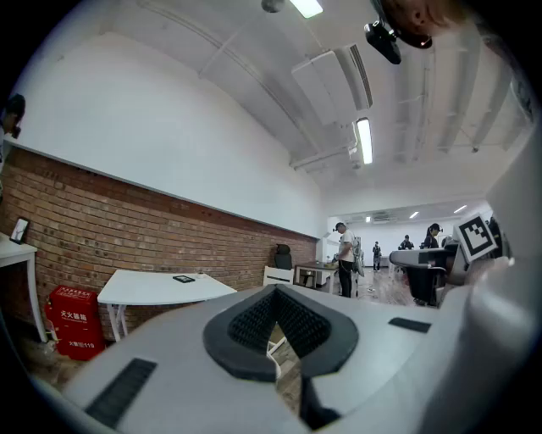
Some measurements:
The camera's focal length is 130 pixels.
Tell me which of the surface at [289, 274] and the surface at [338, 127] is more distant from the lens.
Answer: the surface at [338, 127]
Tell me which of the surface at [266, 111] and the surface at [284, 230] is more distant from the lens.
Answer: the surface at [284, 230]
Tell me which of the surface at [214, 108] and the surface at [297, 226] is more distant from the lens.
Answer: the surface at [297, 226]
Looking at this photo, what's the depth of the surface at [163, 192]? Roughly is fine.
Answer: about 0.8 meters
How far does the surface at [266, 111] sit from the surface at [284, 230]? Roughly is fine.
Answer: about 2.0 meters
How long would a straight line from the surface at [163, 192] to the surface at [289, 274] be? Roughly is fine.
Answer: about 1.4 meters
